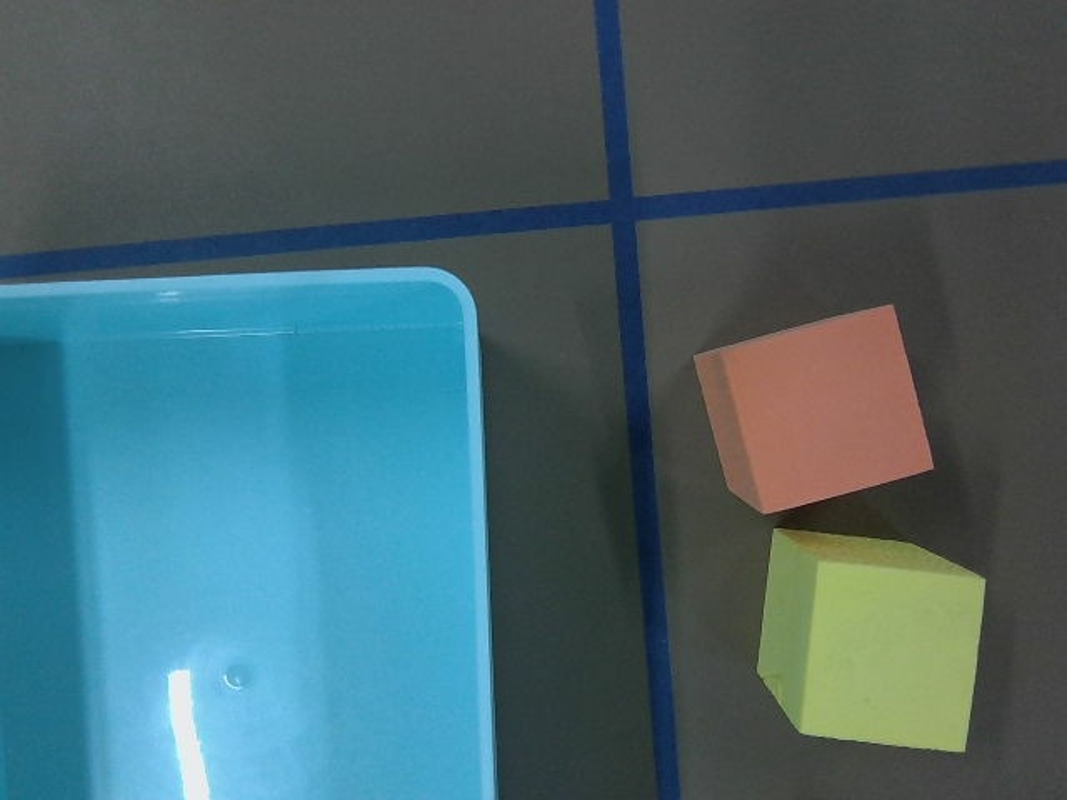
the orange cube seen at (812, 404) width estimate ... 7.4 centimetres
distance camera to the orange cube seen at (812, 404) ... 27.3 centimetres
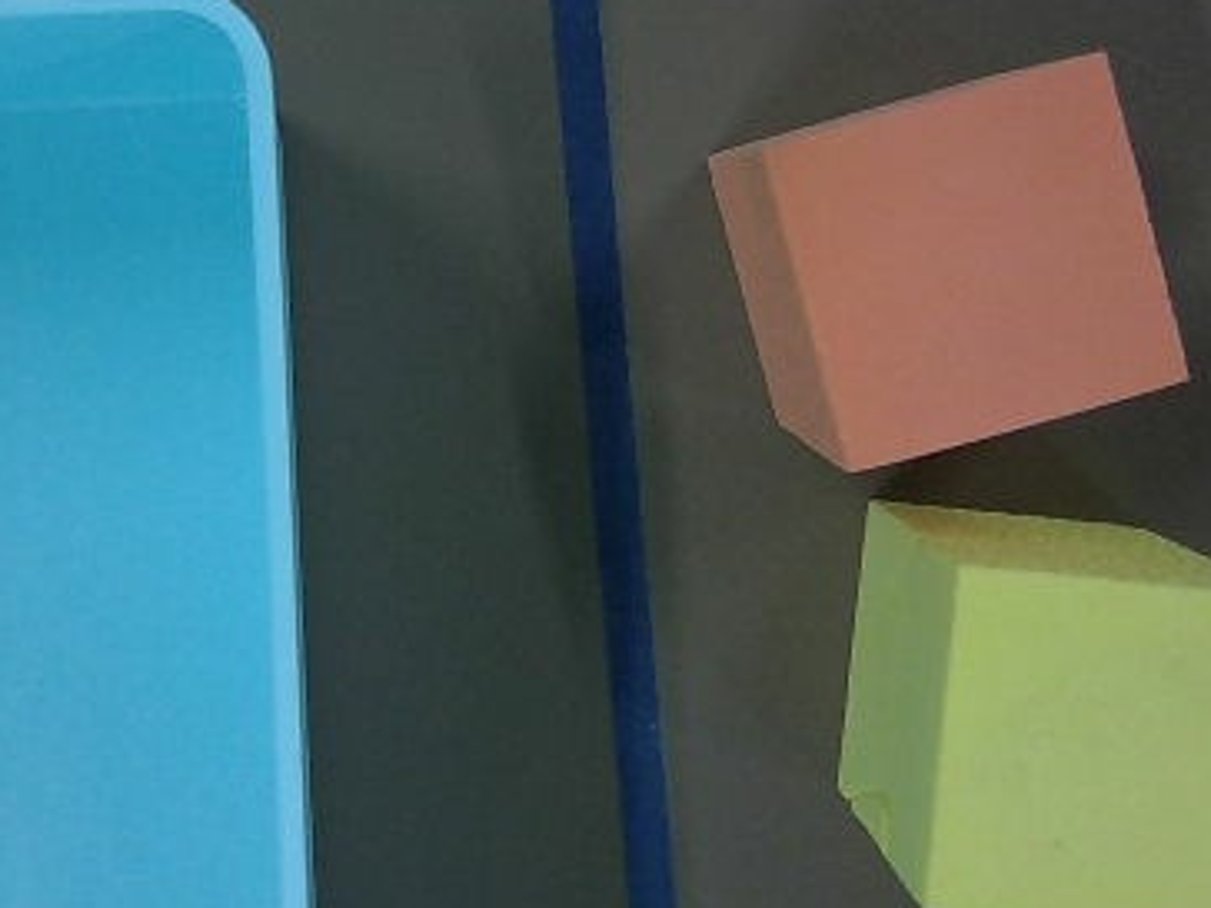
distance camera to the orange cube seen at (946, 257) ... 27.2 centimetres
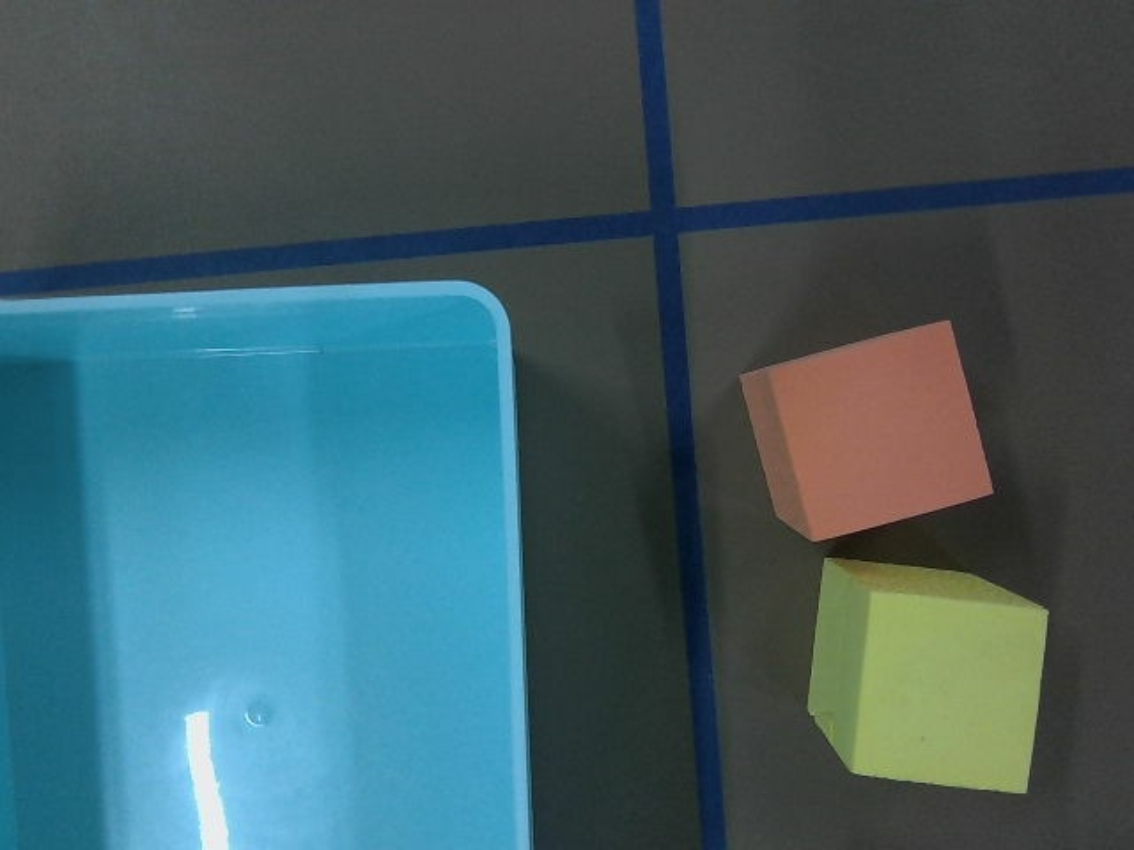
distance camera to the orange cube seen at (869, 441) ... 27.5 centimetres
